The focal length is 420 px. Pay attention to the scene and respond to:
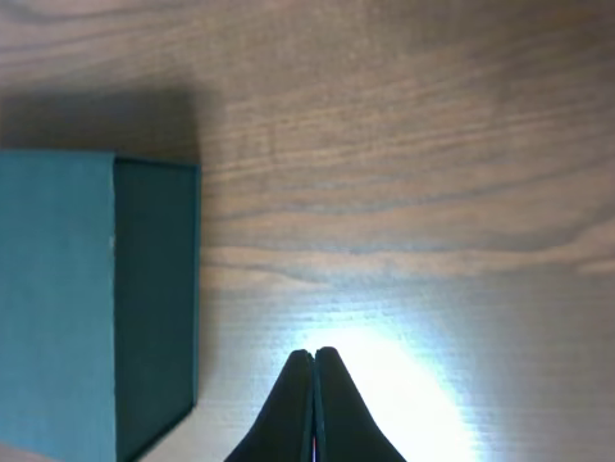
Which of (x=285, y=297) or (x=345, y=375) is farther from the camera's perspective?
(x=285, y=297)

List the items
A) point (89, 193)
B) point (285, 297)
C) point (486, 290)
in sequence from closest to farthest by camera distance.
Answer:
point (89, 193), point (486, 290), point (285, 297)

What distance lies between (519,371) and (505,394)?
0.64 inches

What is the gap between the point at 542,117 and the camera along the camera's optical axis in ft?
0.731

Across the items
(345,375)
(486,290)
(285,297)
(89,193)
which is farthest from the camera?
(285,297)

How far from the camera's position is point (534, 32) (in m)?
0.220

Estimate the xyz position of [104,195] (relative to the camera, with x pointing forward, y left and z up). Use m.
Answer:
(0.214, 0.105, 0.018)

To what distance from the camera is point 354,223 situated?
260 mm

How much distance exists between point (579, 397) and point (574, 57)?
18.4 centimetres

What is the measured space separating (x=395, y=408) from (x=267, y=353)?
9.1 centimetres

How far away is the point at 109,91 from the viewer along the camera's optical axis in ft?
1.011

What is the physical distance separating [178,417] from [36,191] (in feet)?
0.567

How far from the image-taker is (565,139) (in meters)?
0.220

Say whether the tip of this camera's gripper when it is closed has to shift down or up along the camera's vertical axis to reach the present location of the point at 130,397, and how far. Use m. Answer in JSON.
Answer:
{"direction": "down", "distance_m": 0.060}

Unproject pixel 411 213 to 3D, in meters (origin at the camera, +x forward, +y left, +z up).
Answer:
(0.249, -0.063, 0.010)

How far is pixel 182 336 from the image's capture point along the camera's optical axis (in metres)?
0.284

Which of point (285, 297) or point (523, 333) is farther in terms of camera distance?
point (285, 297)

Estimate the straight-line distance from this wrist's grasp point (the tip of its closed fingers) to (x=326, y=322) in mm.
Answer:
179

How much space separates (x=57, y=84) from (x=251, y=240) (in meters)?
0.203

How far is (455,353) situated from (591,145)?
0.448 ft

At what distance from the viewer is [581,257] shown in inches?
8.78

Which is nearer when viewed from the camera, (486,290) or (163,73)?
(486,290)

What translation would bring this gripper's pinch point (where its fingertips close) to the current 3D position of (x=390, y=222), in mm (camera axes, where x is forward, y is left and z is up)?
(158, -51, 39)

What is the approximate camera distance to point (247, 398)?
11.63 inches

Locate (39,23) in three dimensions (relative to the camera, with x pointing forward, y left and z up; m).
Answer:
(0.323, 0.211, 0.163)

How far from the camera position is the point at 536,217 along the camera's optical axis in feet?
0.749

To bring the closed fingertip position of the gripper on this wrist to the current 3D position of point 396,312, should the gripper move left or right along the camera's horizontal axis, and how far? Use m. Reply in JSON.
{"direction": "right", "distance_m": 0.055}
